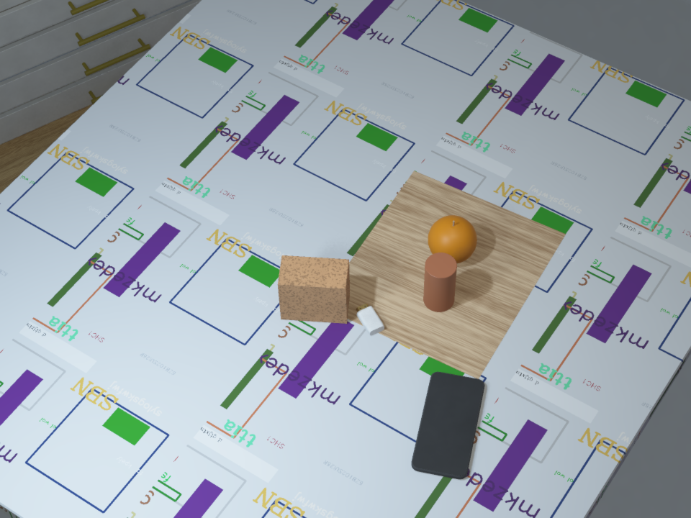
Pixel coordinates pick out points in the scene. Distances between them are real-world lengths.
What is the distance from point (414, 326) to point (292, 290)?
7.34 inches

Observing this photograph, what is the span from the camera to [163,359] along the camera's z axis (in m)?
2.01

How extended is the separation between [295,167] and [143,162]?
0.24m

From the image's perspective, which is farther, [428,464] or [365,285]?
[365,285]

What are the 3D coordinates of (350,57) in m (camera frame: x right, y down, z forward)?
(0.009, -0.332, 2.357)

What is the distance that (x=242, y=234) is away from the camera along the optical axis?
213.9 centimetres

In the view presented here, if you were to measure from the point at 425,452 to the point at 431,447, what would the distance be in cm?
1.1

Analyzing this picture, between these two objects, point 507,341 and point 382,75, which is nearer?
point 507,341

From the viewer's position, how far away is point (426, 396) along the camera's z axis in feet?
6.42

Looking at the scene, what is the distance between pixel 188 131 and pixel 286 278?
402 mm

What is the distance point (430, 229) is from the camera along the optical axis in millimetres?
2080

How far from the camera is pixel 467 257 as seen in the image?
6.793ft

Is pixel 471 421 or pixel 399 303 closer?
pixel 471 421

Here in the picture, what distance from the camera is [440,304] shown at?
2.03 metres

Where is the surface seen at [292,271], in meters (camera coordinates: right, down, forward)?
(-0.074, 0.018, 1.988)

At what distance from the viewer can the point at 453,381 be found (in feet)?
6.46

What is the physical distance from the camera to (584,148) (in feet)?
7.32
